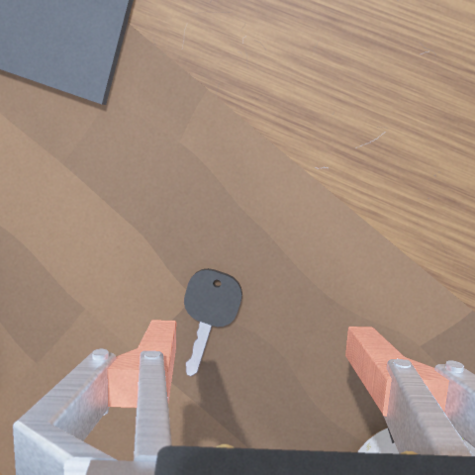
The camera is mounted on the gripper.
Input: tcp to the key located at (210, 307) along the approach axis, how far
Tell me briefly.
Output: The axial distance from the jaws to the key located at (210, 307) is 57 mm.
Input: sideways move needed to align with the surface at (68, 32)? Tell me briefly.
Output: Measured left/right from the fingertips, the surface at (68, 32) sits 83 mm to the left.
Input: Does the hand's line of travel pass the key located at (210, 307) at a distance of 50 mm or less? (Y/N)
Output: Y
